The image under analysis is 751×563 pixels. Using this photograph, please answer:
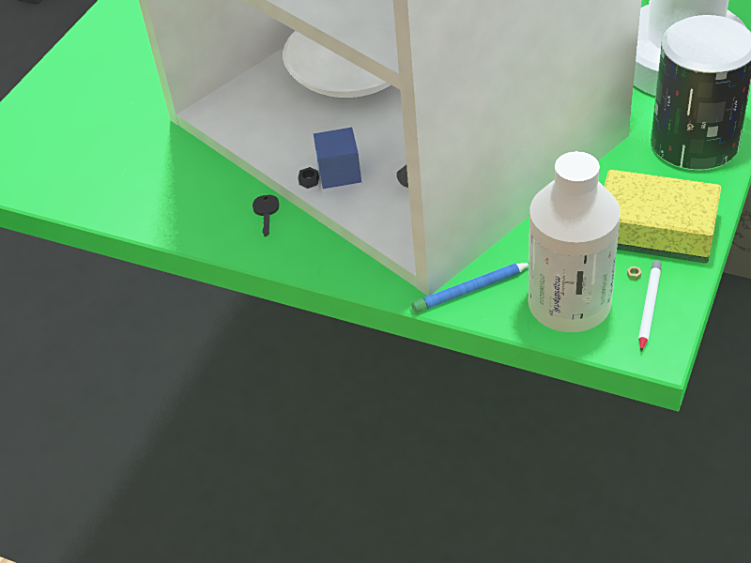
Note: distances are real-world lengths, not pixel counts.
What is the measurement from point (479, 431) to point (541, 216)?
78.8cm

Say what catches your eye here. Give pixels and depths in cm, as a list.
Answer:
- key (266,209): 101.7 cm
- cube (337,158): 99.1 cm

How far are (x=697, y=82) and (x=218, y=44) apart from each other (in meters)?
0.427

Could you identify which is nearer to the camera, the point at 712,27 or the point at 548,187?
the point at 548,187

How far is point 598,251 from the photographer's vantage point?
0.843 meters

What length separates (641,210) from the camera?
936 mm

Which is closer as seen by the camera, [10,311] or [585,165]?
[585,165]

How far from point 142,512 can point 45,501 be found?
0.134m

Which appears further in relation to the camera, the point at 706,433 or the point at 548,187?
the point at 706,433

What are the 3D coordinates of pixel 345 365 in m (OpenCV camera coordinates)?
(-0.042, 0.118, 1.686)

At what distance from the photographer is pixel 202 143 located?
3.570ft

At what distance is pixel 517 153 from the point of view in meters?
0.926

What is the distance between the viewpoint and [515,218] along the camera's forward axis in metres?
0.975

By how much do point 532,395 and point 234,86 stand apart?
0.698 metres

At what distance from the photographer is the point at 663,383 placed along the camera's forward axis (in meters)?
0.864

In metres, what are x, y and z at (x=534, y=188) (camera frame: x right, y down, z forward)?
(0.129, -0.076, 0.972)

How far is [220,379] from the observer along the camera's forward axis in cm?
168.7

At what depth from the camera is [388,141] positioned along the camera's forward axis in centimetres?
104.8
